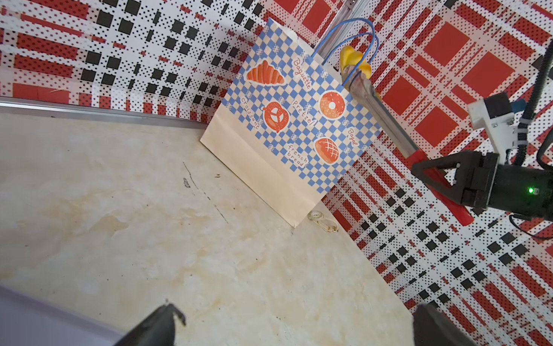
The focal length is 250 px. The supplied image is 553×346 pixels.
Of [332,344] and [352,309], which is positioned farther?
[352,309]

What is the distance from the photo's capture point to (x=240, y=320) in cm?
35.0

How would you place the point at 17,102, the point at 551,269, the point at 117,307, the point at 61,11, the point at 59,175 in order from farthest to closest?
the point at 551,269
the point at 17,102
the point at 61,11
the point at 59,175
the point at 117,307

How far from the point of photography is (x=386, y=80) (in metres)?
0.658

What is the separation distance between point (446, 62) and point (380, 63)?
15.4cm

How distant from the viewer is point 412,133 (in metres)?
0.630

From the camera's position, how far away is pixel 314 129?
1.517 feet

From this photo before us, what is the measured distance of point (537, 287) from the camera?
0.506 meters

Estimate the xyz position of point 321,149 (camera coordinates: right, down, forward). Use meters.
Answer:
(0.087, -0.041, 0.472)

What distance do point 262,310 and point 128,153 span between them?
321 millimetres

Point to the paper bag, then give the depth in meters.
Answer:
(292, 123), 0.469 meters

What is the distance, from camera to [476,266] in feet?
1.866

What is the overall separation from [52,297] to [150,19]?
0.409 meters

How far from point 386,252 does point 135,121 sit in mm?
676

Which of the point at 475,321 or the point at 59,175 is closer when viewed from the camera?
the point at 59,175

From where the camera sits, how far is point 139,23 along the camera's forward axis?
45.2cm

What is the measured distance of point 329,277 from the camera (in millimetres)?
513

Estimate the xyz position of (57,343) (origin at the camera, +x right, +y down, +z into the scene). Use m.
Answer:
(-0.194, 0.142, 0.240)
